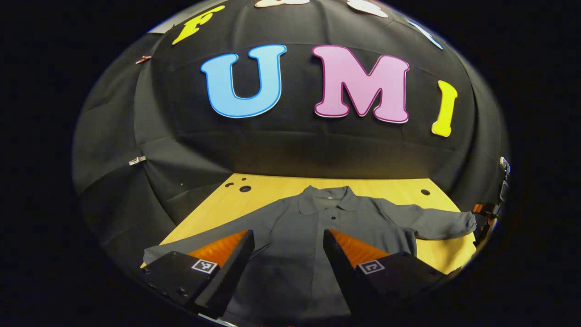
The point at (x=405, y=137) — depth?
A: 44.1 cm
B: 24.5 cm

A

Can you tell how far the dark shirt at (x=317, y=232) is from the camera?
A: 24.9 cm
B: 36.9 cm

B

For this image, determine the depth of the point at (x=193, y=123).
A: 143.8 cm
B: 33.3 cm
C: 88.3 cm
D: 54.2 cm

D

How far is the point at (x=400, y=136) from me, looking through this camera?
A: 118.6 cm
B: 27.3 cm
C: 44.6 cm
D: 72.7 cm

C

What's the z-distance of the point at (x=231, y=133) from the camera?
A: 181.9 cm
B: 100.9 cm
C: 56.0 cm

C

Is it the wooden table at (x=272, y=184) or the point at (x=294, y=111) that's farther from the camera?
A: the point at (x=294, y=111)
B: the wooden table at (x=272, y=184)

B

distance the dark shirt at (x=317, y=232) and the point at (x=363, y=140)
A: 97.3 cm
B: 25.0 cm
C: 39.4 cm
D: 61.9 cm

C

